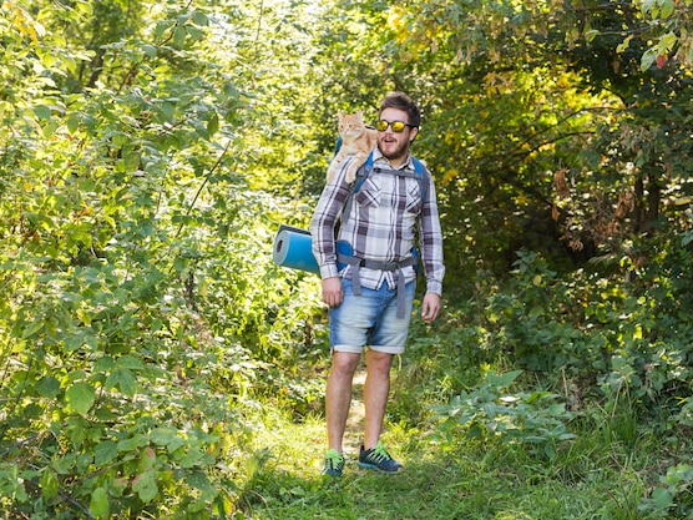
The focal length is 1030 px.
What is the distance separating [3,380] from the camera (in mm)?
4330

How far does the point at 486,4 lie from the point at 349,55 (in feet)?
13.4

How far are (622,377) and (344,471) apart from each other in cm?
158

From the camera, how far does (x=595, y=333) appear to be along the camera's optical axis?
21.8 ft

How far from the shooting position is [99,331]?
4.06 m

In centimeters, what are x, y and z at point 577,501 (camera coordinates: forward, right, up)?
(458, 103, -108)

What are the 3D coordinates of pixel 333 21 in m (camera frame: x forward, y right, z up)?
(10.66, -0.14, 2.47)

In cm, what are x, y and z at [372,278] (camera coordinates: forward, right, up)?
(501, 12, -9)

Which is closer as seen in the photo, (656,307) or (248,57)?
(656,307)

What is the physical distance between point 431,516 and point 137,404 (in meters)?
1.45

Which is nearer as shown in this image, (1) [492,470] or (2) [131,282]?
(2) [131,282]

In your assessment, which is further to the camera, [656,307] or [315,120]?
[315,120]

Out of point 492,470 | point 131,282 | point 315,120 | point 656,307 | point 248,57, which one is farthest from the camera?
point 315,120

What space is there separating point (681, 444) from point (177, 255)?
8.69 feet

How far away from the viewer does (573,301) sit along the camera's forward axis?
25.1 ft

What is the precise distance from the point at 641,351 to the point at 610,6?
91.2 inches

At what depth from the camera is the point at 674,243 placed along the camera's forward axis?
669 centimetres

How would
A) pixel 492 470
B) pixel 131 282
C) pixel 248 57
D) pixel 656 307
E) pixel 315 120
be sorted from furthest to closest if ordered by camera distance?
pixel 315 120 → pixel 248 57 → pixel 656 307 → pixel 492 470 → pixel 131 282

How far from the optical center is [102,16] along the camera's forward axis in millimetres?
16739

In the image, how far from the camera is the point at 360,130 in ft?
16.6

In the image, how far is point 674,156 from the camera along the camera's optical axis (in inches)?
243

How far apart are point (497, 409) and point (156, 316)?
71.9 inches

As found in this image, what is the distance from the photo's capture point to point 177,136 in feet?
14.6
